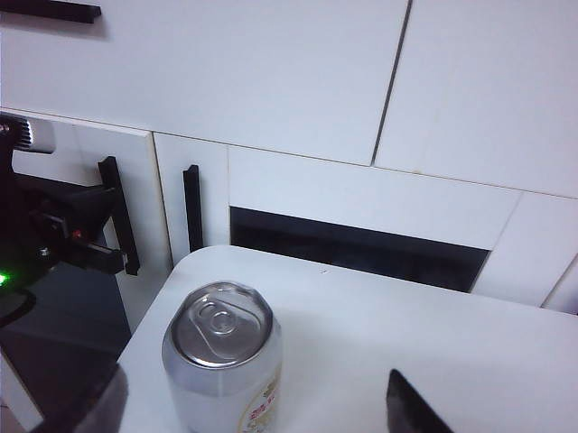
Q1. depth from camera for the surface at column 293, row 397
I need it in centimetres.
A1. Looks like 30.6 centimetres.

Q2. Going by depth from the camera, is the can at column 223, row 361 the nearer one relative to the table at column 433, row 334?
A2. Yes

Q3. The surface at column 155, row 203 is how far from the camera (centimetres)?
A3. I'd say 42.7 centimetres.

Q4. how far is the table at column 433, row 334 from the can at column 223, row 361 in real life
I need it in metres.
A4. Looks like 0.232 metres.

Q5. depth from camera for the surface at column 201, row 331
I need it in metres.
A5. I'd estimate 0.209 metres.

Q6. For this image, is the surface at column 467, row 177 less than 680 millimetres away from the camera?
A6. Yes

